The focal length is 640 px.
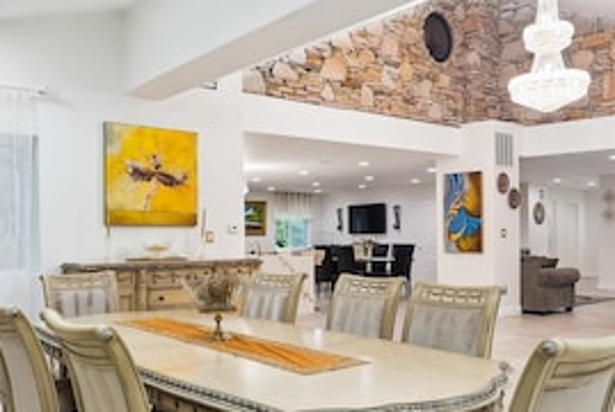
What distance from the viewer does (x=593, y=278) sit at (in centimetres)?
1352

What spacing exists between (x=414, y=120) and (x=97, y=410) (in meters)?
7.07

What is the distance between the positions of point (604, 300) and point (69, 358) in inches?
406

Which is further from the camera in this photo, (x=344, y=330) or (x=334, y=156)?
(x=334, y=156)

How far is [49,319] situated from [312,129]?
220 inches

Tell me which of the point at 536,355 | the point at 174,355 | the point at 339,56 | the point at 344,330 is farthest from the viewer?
the point at 339,56

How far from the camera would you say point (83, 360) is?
1806 mm

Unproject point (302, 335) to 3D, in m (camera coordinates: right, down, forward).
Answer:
(-0.02, 0.59, 2.91)

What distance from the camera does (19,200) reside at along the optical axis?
16.2ft

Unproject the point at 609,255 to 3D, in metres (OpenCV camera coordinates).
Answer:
(5.99, 0.99, 12.60)

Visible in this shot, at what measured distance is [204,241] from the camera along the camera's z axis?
19.7 feet

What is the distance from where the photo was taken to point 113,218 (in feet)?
17.7

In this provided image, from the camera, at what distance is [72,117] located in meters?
5.23

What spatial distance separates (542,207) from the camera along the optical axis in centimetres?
1261

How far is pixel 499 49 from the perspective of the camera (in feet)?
31.0

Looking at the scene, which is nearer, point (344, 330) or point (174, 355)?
point (174, 355)

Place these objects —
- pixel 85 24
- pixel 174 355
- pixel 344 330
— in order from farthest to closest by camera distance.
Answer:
pixel 85 24, pixel 344 330, pixel 174 355

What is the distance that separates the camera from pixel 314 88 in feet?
24.1

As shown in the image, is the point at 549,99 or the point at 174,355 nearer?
the point at 174,355

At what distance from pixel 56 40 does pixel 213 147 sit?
165cm

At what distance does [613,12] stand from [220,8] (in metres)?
5.69

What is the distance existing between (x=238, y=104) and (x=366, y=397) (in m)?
4.88

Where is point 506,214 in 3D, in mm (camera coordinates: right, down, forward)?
(2749, 121, 8802)
